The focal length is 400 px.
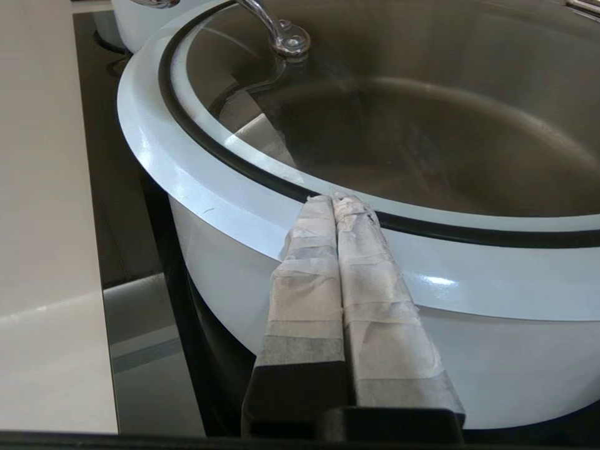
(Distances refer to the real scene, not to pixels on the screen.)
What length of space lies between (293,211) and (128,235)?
0.584 feet

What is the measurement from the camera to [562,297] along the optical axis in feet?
0.369

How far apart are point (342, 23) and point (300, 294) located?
317 millimetres

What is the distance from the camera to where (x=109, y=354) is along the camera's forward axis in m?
0.204

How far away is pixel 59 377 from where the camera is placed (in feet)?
0.631

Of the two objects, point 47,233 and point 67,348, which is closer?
point 67,348

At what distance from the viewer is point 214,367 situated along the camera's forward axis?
0.203 metres

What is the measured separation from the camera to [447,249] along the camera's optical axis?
12.0cm

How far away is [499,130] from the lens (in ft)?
1.105

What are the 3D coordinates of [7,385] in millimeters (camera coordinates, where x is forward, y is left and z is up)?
(189, 142, -78)

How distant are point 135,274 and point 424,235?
186mm

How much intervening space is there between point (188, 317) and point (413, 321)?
0.171 m

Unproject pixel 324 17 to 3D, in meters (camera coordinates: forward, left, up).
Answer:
(0.332, -0.019, 0.174)

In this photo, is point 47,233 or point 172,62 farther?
point 47,233

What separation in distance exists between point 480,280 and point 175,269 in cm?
18.7

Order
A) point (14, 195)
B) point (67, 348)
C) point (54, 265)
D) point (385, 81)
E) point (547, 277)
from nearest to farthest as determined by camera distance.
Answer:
point (547, 277)
point (67, 348)
point (54, 265)
point (14, 195)
point (385, 81)

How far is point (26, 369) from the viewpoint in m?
0.195

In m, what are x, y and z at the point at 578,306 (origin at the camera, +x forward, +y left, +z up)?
(0.111, -0.079, -0.023)

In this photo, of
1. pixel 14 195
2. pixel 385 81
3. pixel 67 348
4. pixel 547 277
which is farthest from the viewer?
pixel 385 81

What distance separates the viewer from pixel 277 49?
0.303 meters

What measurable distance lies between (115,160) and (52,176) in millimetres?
49

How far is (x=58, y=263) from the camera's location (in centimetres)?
24.7

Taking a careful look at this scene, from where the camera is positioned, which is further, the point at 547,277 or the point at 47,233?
the point at 47,233
